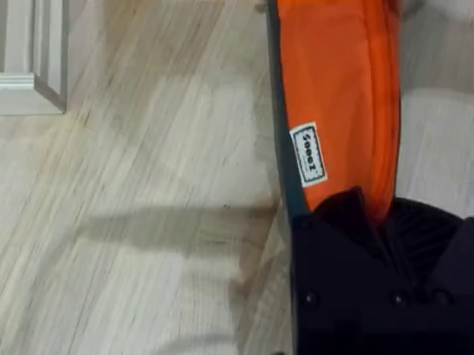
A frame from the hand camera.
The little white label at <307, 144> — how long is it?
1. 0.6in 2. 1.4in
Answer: 2.
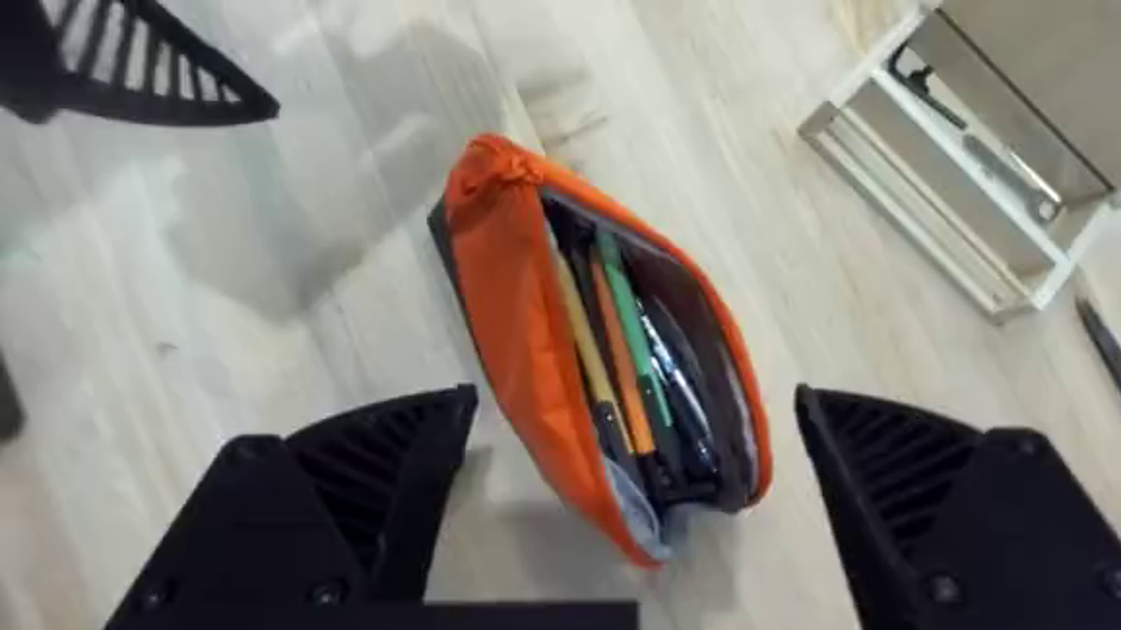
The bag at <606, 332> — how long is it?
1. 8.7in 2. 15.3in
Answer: 1.
